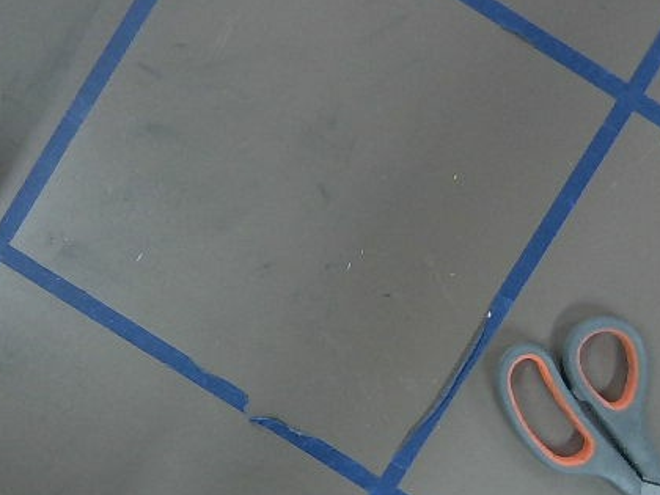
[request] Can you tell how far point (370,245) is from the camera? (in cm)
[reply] Roughly 37.5 centimeters.
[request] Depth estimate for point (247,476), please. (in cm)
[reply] Depth: 37.4 centimeters.
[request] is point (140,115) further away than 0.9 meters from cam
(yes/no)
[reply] no
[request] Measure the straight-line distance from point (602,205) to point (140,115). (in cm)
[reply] It comes to 24.0 centimeters.
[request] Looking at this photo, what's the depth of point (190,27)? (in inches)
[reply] Somewhere near 14.9 inches.
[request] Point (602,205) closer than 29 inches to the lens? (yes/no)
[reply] yes
